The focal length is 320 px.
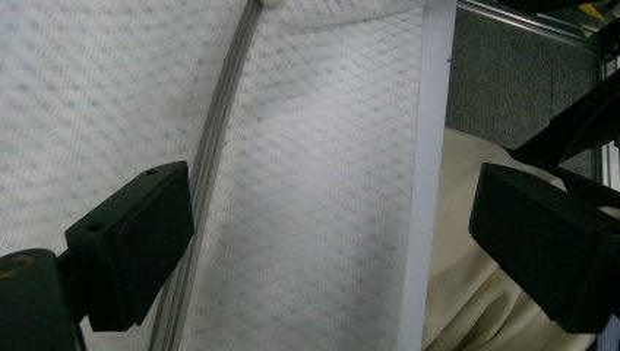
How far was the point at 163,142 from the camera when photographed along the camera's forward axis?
0.132 metres

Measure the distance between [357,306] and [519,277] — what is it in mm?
62

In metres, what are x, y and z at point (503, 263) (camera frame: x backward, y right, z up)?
(-0.085, 0.052, -0.024)

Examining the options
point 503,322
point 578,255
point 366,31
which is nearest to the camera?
point 578,255

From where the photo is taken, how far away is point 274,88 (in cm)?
14.5

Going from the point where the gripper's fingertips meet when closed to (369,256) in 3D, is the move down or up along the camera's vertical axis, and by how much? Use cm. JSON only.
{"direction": "down", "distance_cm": 3.1}

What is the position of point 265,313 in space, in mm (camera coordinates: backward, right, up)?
(-121, -17, -53)

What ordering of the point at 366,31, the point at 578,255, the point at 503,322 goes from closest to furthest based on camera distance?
the point at 578,255
the point at 366,31
the point at 503,322

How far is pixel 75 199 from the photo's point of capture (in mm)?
121

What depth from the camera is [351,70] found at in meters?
0.151

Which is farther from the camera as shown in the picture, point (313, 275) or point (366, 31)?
point (366, 31)

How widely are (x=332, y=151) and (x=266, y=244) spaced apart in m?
0.049

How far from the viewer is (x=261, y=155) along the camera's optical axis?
0.136 meters

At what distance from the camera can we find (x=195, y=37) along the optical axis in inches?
5.65

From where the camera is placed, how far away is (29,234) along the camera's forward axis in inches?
4.52

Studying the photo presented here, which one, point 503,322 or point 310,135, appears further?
point 503,322

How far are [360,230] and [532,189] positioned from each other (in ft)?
0.219

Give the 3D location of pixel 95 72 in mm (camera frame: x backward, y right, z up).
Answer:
(-134, -91, 44)

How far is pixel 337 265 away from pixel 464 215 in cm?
12.4

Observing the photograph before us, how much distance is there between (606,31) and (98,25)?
1340 mm

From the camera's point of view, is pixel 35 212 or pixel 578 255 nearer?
pixel 578 255

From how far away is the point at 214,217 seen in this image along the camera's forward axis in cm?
12.7

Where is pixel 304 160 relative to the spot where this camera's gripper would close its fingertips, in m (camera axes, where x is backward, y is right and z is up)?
(-0.027, -0.012, 0.009)

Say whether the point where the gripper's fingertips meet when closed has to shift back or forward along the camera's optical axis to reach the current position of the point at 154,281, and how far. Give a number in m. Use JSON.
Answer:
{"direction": "back", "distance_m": 0.040}

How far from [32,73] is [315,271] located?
0.140 m

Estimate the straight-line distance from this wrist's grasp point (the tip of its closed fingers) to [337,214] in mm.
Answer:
26

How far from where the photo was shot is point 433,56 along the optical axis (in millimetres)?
158
